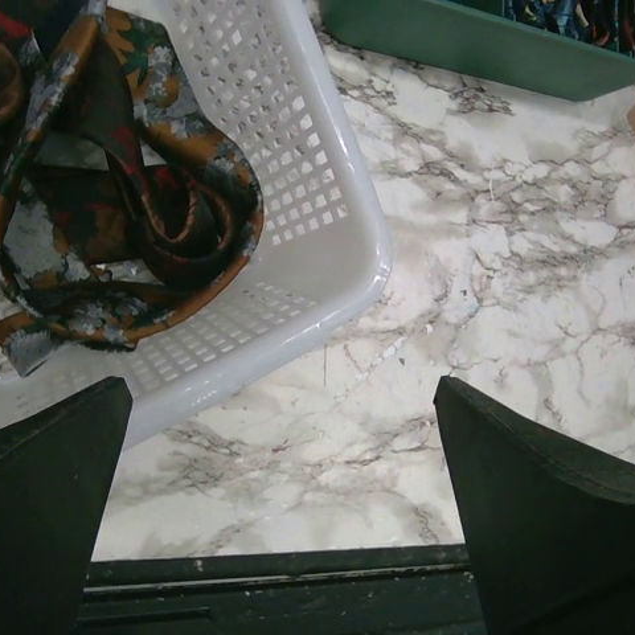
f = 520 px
### is the green divided tray located at (467, 36) sitting to the right of the fingers? Reply YES or NO.
YES

### Assess: does a 13 cm forward motion of the gripper take the fingertips past the green divided tray located at (467, 36)? Reply YES or NO.
NO

